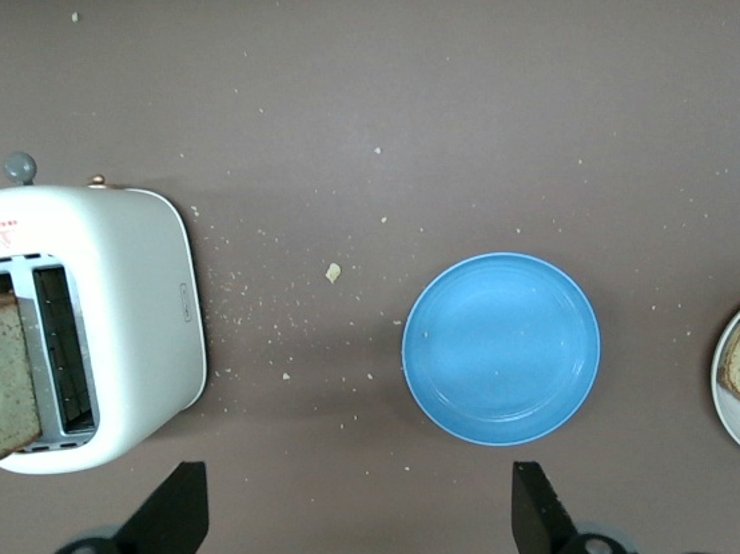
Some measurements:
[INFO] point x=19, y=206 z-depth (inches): 15.2
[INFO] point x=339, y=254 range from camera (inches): 21.2
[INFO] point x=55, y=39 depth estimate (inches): 21.0
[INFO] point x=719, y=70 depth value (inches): 19.3
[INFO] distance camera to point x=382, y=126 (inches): 20.5
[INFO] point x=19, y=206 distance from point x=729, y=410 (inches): 26.3
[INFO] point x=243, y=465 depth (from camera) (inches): 22.4
